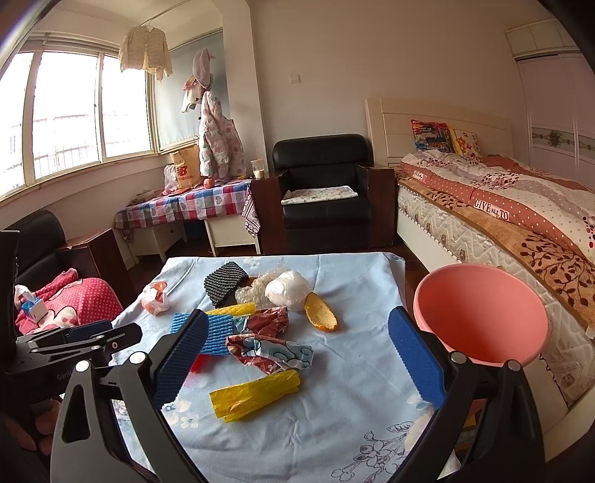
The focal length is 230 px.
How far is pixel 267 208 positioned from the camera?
1.454 metres

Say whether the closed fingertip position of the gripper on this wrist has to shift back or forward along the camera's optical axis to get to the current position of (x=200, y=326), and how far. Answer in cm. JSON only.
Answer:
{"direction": "back", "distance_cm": 3.1}

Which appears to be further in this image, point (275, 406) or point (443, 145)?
point (443, 145)

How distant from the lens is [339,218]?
1.411m

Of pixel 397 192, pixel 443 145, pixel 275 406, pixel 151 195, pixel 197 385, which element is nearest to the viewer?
pixel 275 406

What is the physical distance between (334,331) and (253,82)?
211.5cm

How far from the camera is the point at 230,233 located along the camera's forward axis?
163.5 cm

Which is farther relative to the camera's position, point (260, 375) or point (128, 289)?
point (128, 289)

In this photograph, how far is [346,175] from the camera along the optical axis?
1758 mm

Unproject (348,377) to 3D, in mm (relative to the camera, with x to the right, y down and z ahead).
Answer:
(56, 149, 222)

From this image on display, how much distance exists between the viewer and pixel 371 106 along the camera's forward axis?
65.42 inches

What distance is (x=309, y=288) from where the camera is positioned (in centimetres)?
32.8

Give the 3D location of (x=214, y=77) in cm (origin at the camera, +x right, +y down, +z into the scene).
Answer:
(-82.0, -163.6, 169.1)

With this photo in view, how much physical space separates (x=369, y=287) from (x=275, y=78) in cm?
211.8

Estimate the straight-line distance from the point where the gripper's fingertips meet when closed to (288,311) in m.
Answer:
0.228

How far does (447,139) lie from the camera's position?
1.565m

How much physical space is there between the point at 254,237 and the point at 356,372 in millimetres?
1396

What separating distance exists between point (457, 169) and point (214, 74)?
87.62 inches

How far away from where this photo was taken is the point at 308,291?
32.3 centimetres

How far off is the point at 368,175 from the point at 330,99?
39.15 inches

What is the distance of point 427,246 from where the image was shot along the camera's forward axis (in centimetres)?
103.2

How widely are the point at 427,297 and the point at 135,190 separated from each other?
7.823 feet

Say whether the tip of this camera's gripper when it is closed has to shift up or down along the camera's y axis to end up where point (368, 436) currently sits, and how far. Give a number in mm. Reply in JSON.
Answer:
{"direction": "down", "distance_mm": 143}

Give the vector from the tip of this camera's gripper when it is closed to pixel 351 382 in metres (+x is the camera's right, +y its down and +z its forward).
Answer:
(0.057, 0.115, 0.086)

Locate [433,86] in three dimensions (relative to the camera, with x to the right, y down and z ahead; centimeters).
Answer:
(131.9, -155.8, 154.5)

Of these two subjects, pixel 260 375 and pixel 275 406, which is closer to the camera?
pixel 275 406

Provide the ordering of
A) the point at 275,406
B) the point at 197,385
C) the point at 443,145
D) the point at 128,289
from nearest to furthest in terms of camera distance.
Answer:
the point at 275,406
the point at 197,385
the point at 128,289
the point at 443,145
